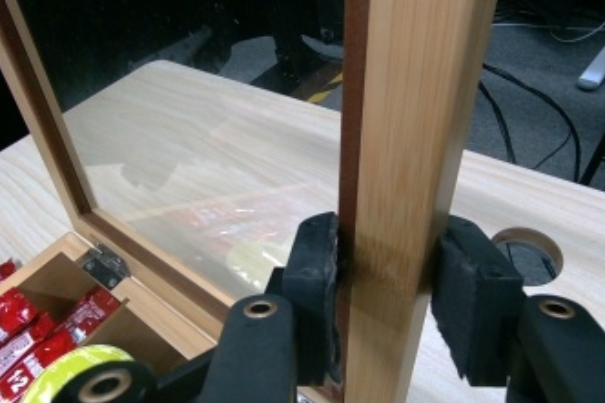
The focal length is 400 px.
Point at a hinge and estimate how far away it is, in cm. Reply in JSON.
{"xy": [104, 265], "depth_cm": 22.7}
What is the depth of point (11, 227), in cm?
37.0
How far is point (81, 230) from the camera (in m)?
0.236
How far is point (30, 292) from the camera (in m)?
0.229
